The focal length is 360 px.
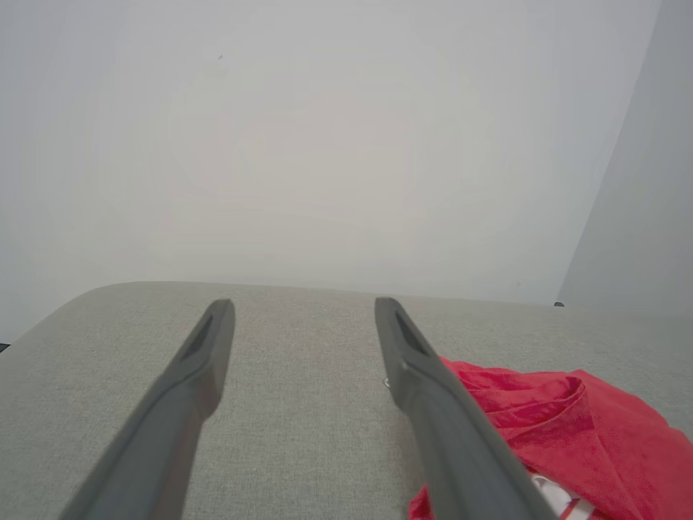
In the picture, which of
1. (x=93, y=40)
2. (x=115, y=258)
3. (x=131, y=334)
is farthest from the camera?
(x=115, y=258)

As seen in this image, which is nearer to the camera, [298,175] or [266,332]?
[266,332]

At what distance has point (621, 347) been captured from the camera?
46.7 centimetres

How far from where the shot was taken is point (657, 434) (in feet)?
0.88

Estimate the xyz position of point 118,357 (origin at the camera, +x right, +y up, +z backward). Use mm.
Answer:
(-236, -102, -343)

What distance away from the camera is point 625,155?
28.88 inches

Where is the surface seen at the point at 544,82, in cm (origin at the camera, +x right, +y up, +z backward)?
(36.3, 32.6, -67.3)

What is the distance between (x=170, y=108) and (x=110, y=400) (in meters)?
0.56

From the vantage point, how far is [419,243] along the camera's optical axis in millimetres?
794

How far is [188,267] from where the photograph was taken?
779 millimetres

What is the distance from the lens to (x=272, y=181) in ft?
2.34

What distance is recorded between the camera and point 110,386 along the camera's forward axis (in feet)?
1.00

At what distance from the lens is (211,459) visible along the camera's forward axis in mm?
252

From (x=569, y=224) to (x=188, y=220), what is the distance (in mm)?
819

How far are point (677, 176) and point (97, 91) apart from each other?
1.06 meters

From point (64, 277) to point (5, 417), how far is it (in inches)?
25.28

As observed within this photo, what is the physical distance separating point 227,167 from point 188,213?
134 millimetres

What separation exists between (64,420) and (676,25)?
1032 millimetres

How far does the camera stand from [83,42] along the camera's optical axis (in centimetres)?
57.2

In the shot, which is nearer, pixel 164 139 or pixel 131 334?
pixel 131 334

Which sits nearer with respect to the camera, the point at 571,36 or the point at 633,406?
the point at 633,406

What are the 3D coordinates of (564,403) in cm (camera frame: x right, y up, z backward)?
(14.2, -9.4, -24.6)

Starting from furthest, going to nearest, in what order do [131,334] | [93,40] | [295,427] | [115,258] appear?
1. [115,258]
2. [93,40]
3. [131,334]
4. [295,427]
